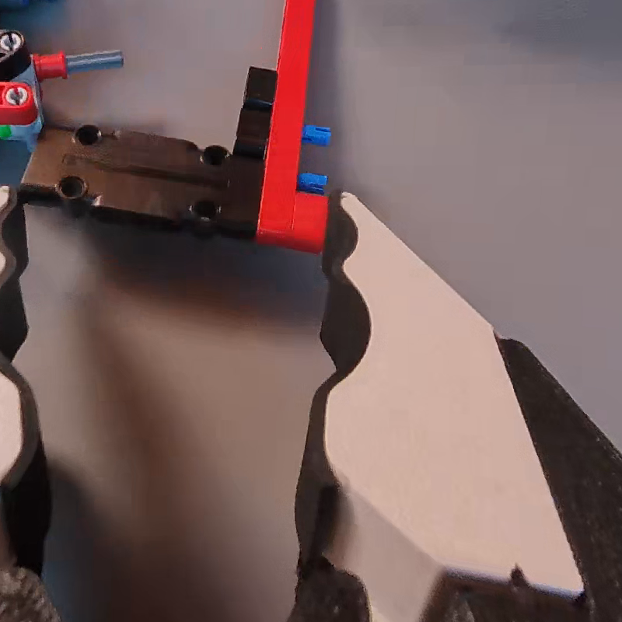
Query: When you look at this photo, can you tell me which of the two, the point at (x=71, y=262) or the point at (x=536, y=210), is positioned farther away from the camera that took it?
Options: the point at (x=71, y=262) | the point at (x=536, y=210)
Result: the point at (x=536, y=210)
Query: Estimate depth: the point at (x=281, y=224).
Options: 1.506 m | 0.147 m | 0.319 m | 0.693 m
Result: 0.147 m
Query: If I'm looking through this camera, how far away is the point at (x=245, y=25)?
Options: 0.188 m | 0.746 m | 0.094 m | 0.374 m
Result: 0.188 m
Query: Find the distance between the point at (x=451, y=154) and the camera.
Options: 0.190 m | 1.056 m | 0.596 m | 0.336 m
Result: 0.190 m
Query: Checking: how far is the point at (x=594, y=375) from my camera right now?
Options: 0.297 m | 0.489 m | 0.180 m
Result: 0.180 m
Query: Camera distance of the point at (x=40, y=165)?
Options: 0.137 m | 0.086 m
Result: 0.137 m
